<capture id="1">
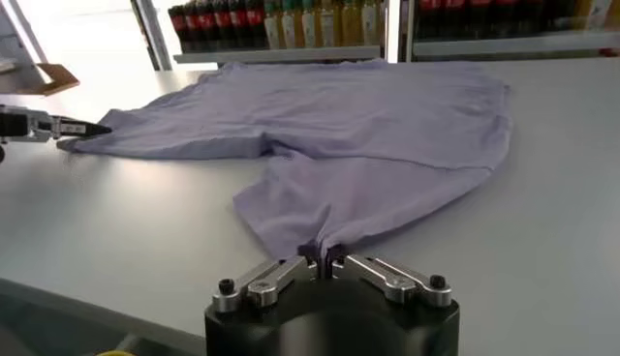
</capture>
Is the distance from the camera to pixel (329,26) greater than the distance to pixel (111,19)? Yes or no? No.
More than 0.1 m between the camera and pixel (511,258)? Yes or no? Yes.
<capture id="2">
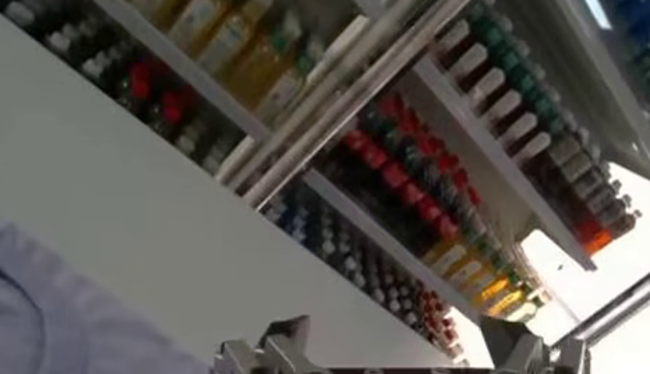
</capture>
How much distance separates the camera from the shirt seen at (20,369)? About 0.24 m.
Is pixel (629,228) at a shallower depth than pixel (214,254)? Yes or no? No.
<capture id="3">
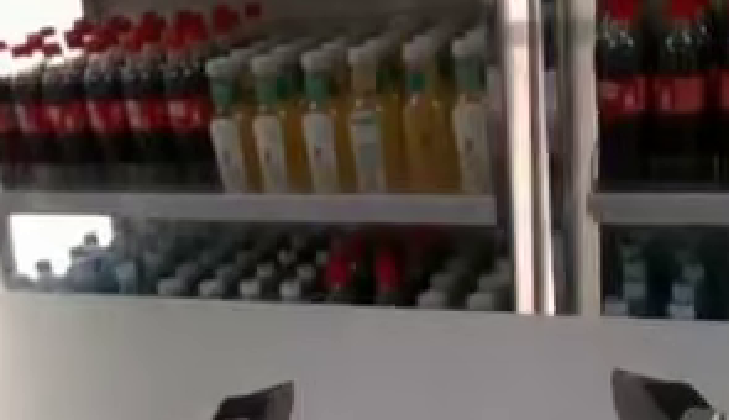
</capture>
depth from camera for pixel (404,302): About 1.13 m.
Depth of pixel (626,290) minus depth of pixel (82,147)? About -0.23 m.
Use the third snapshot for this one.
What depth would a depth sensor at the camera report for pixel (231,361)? About 0.52 m.
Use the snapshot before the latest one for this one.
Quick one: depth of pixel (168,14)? About 0.94 m.
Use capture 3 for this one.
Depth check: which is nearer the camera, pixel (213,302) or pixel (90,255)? Pixel (213,302).
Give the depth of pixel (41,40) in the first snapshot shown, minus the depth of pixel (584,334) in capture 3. 1.94 m.
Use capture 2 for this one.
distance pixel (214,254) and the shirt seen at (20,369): About 0.20 m.
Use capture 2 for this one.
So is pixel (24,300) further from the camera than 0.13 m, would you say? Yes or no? Yes.
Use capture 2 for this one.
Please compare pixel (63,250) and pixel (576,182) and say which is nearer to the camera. Pixel (63,250).
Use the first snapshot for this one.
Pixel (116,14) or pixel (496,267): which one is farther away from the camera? Pixel (116,14).
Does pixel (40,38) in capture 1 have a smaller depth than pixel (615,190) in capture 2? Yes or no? No.
